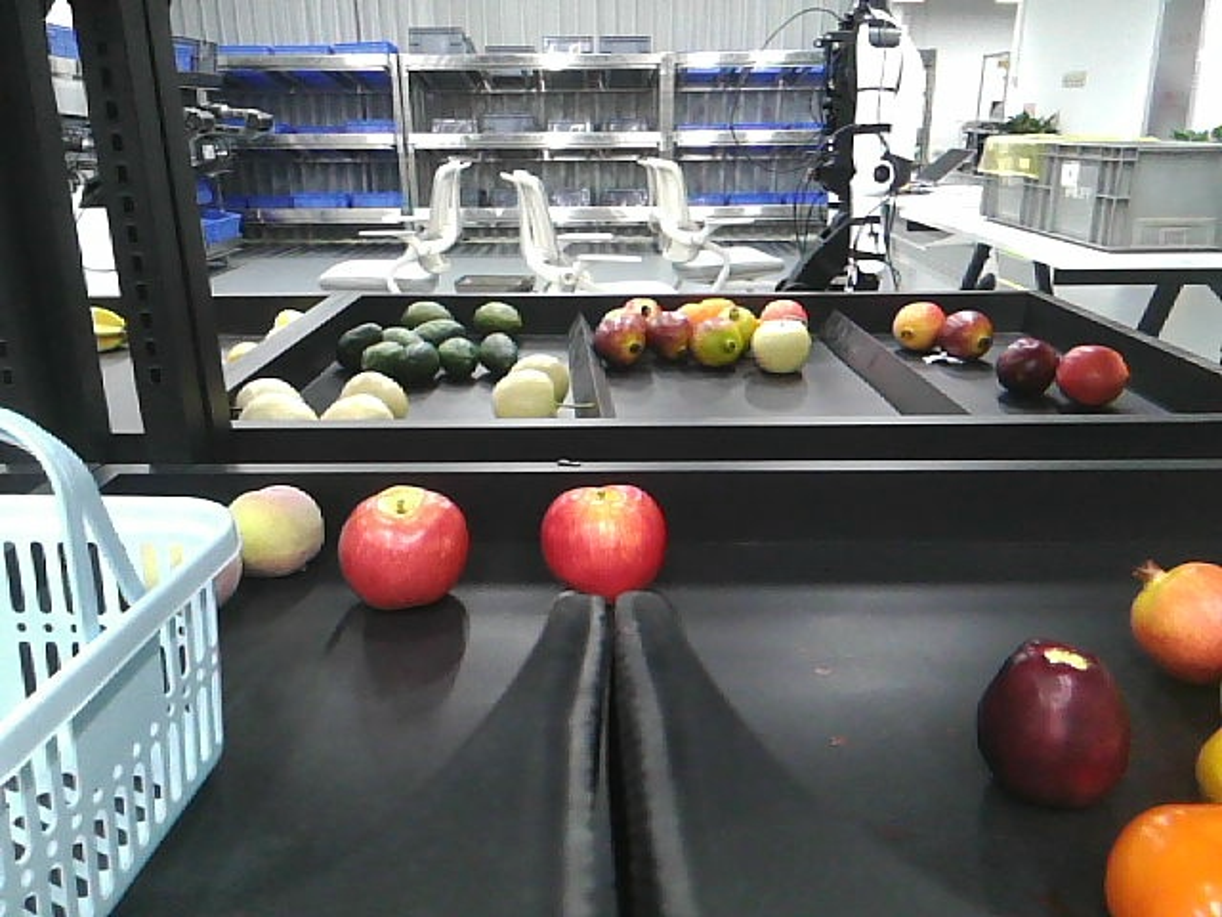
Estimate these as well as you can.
Operator: What's the minimum gripper opening that fits around the darker red apple seen at <405, 543>?
Robot: 0.097 m
Operator: Is the basket handle seen at <79, 497> farther from the camera than the darker red apple seen at <405, 543>, or is it the other way around?
Robot: The darker red apple
Operator: What is the depth value of the slotted basket seen at <111, 734>?
Robot: 0.433 m
